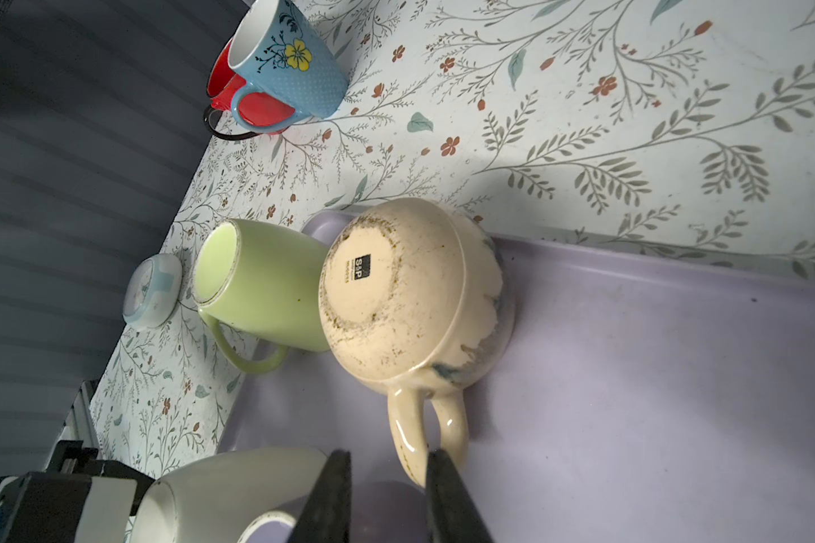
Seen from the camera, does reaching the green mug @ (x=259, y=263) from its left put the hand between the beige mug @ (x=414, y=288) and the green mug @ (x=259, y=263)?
No.

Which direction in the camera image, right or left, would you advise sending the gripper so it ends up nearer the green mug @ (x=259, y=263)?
Left.

